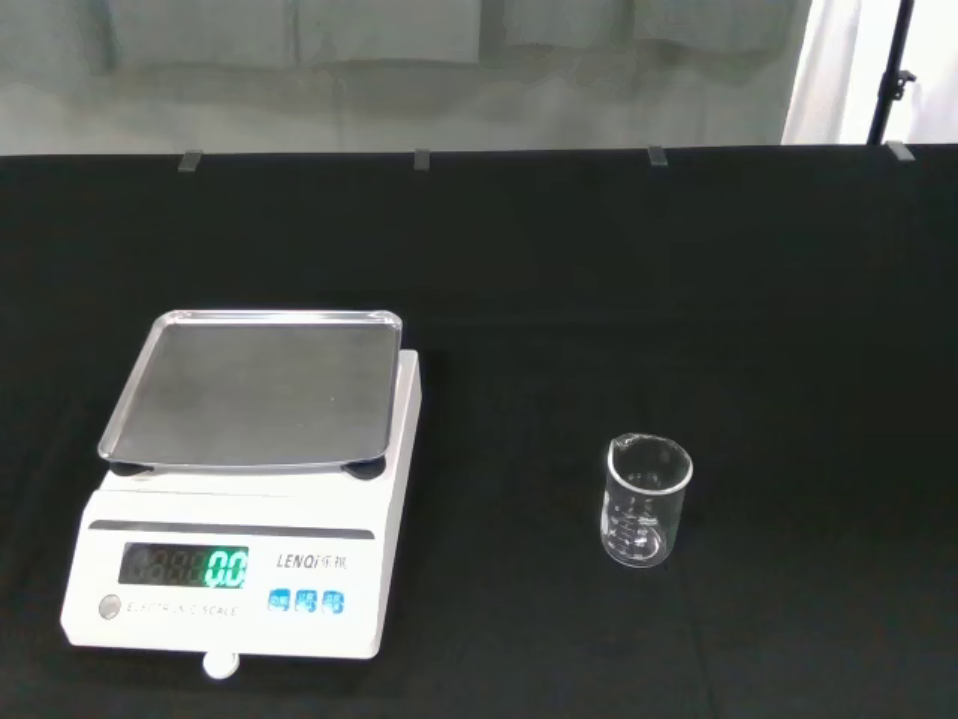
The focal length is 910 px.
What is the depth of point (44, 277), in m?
0.862
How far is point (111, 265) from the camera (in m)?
0.877
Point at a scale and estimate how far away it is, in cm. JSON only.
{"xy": [255, 478], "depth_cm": 58.9}
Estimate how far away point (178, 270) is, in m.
0.870
